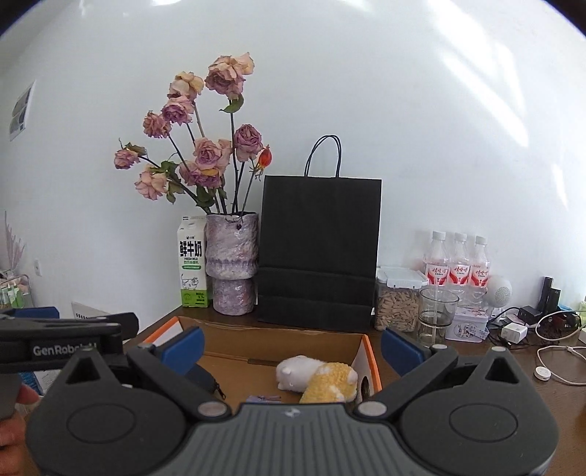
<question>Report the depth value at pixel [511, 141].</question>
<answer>around 49.3 centimeters</answer>
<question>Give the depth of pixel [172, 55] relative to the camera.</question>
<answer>around 61.8 centimeters</answer>
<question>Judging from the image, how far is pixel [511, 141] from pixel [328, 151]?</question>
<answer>around 51.0 centimeters</answer>
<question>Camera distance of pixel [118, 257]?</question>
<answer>around 81.8 centimeters</answer>
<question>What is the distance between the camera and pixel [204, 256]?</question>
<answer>around 64.5 centimeters</answer>
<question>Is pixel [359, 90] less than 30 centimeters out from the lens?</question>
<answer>nope</answer>
